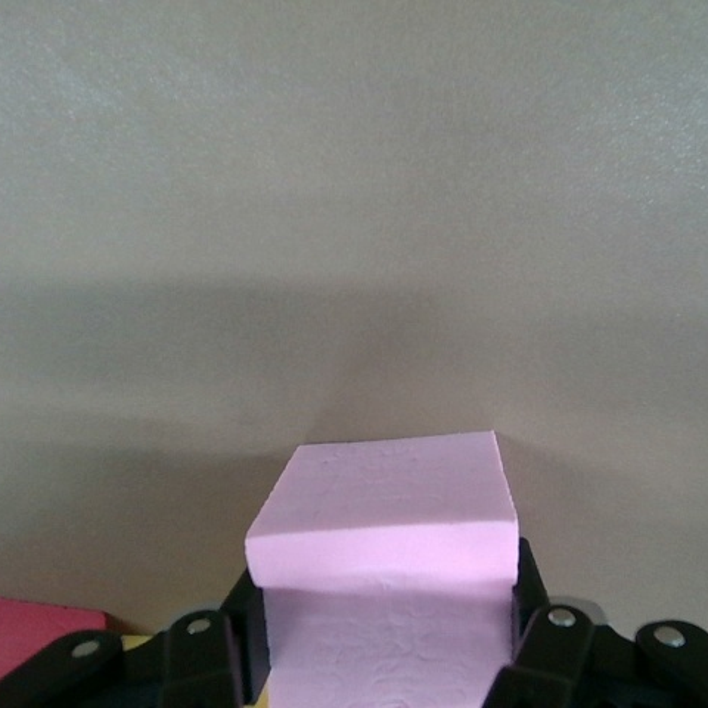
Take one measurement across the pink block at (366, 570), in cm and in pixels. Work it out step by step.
True span ~ 5.8 cm
Endpoints: (250, 570), (515, 570)
Apparent span = 515 - 250 = 265 px
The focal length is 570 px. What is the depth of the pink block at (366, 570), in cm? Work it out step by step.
Depth = focal length * true span / apparent span = 570 * 5.8 / 265 = 12.5 cm
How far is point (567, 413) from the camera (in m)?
0.175
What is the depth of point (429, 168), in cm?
16.1
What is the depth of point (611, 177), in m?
0.160
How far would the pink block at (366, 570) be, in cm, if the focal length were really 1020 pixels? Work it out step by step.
Depth = focal length * true span / apparent span = 1020 * 5.8 / 265 = 22.3 cm
